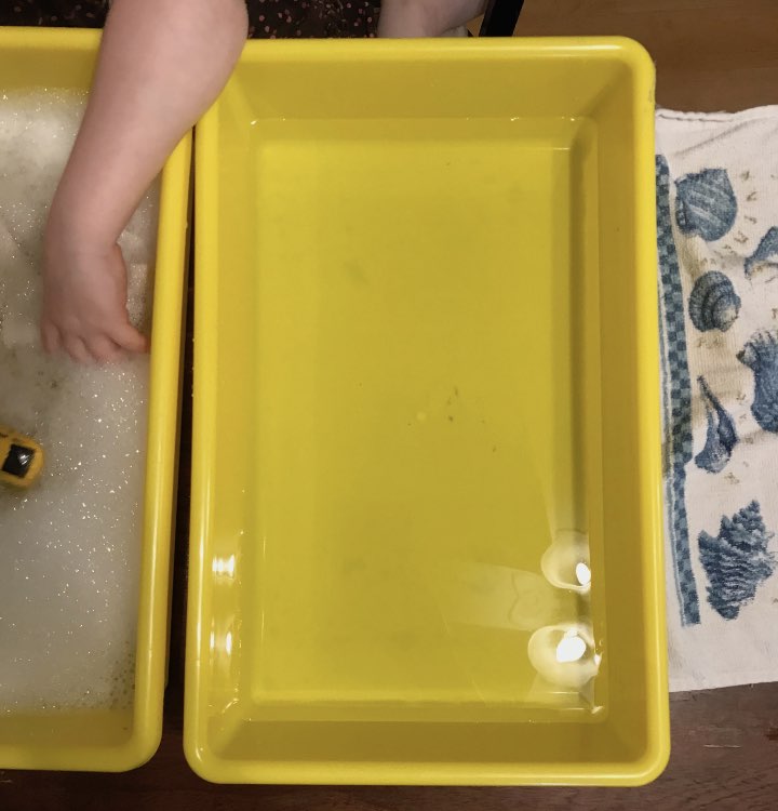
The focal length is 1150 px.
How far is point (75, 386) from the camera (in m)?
0.694
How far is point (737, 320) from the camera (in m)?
0.772
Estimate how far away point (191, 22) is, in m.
0.617
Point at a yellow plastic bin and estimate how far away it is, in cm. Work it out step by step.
Location: (428, 417)
Edges: (423, 780), (433, 44)
Size in the image = √((433 - 423)² + (780 - 44)²) = 736 px
Real size ≈ 45.0 cm
Distance from the camera = focal length × real size / size in the image = 1150 × 45.0 / 736 = 70.3 cm
